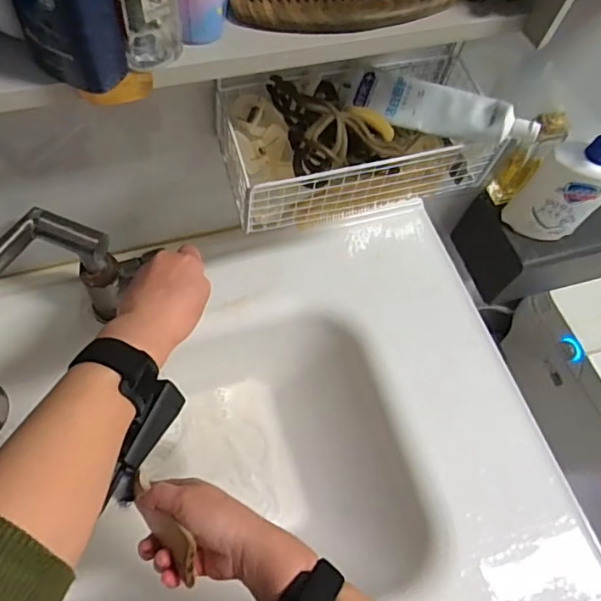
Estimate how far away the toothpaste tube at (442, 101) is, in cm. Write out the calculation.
Opposite edges: (345, 83), (538, 132)
Actual size ~ 16.4 cm
Size in pixels = sqrt((538 - 345)**2 + (132 - 83)**2) = 199 px
Focal length ~ 530 px
Distance from the camera = focal length * actual size / size in pixels = 530 * 16.4 / 199 = 43.7 cm
